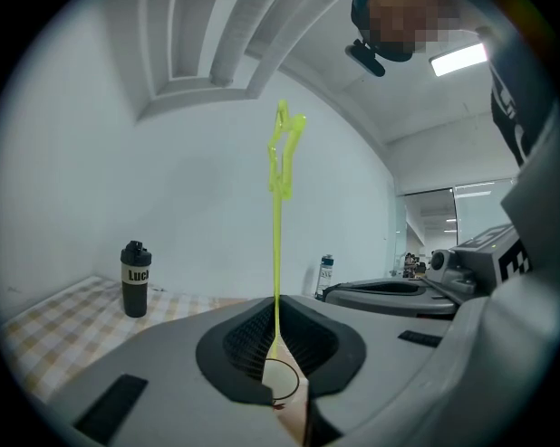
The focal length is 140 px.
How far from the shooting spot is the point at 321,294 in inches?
27.36

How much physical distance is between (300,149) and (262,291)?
862 millimetres

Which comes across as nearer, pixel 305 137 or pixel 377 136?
pixel 305 137

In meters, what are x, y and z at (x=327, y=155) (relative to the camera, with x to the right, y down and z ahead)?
(0.359, -0.520, 0.944)

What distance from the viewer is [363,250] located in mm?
1137

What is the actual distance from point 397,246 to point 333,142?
70.52 inches

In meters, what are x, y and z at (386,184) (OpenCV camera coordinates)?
(1.495, -0.561, 1.602)

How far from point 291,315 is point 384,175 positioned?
224.1 cm

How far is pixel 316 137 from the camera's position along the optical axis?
903 millimetres

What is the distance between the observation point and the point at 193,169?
0.507 m

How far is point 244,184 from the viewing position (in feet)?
2.031

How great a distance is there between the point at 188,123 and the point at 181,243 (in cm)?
55.7

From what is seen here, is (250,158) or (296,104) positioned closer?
(250,158)

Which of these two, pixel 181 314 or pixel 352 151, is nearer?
pixel 181 314

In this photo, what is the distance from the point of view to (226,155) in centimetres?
58.0

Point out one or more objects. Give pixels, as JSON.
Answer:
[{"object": "thin star stick", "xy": [278, 231]}]

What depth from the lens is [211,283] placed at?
1.703ft

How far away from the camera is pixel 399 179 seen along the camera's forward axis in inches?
82.84
